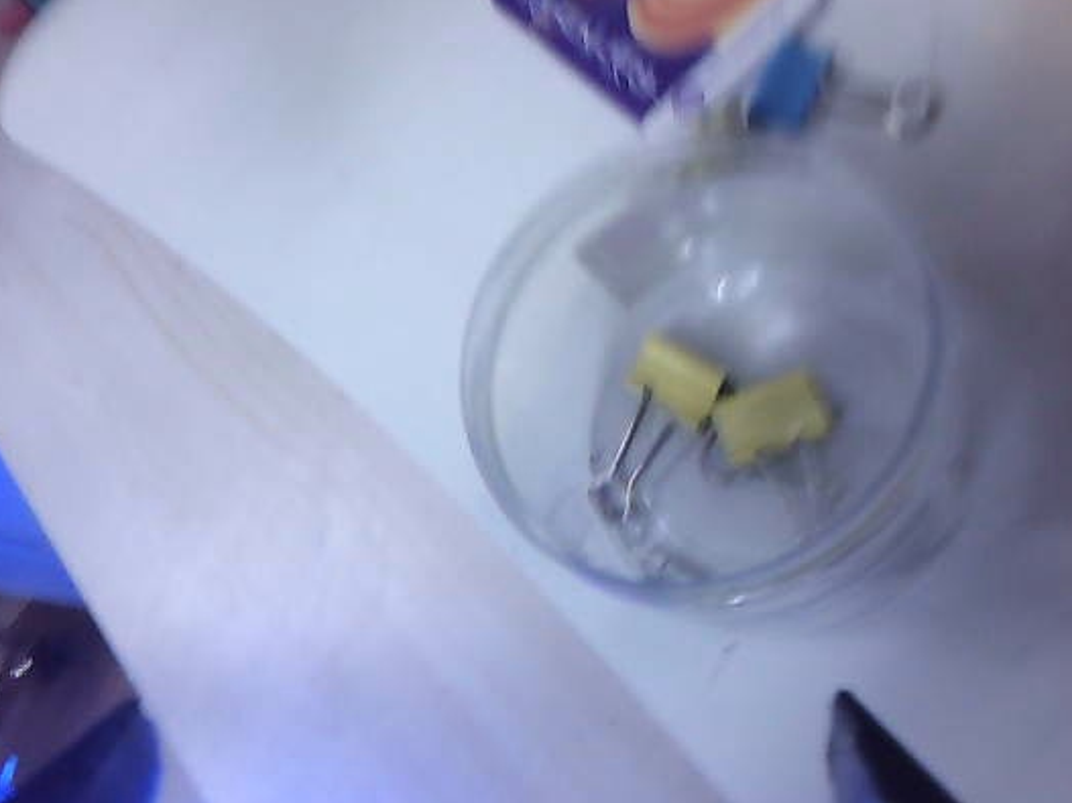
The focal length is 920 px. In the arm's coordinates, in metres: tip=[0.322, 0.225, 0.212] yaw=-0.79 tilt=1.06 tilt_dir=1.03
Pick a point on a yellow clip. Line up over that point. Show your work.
Yellow clip: pixel (759, 421)
Where the gripper would land: (789, 769)
Error right in the picture ≈ 0.002 m
Error up in the picture ≈ 0.076 m
Picture right, in the arm's axes = (cos(yaw), sin(yaw)) = (cos(-0.79), sin(-0.79)) = (0.704, -0.710)
Picture up, in the arm's axes = (-sin(yaw), cos(yaw)) = (0.710, 0.704)
Move = error right × picture right + error up × picture up = 0.002 × (0.704, -0.710) + 0.076 × (0.710, 0.704) = (0.055, 0.052) m
Goal = tip + move = (0.322, 0.225) + (0.055, 0.052) = (0.377, 0.277) m
Distance to move = √(0.055² + 0.052²) = 0.076 m
Lined up already (within 0.02 m)? 0.076 ≥ 0.02, so no
